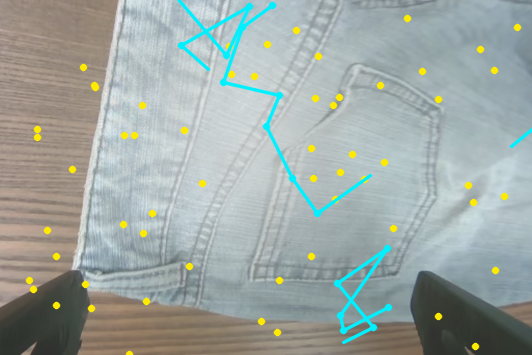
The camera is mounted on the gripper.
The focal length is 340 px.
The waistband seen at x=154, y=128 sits 7.9 cm from the gripper's fingertips.
